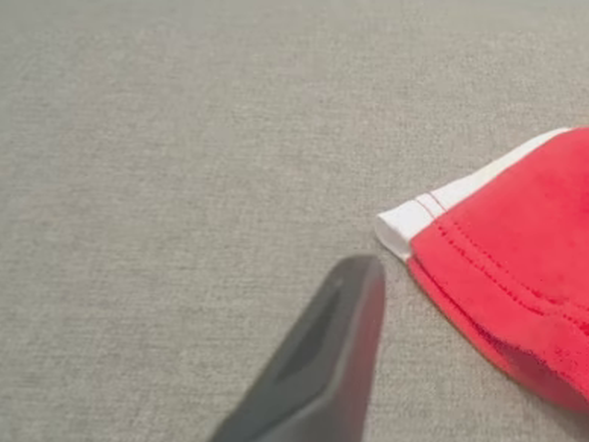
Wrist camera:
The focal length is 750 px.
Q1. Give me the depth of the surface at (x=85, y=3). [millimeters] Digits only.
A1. 397

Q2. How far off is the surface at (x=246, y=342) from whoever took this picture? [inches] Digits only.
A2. 8.6

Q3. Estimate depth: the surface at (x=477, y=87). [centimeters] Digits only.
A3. 31.3

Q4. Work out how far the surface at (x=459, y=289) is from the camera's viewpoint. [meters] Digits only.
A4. 0.217

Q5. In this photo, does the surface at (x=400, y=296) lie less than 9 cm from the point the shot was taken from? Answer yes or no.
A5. No.

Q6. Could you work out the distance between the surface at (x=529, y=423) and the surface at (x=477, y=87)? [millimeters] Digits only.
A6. 166

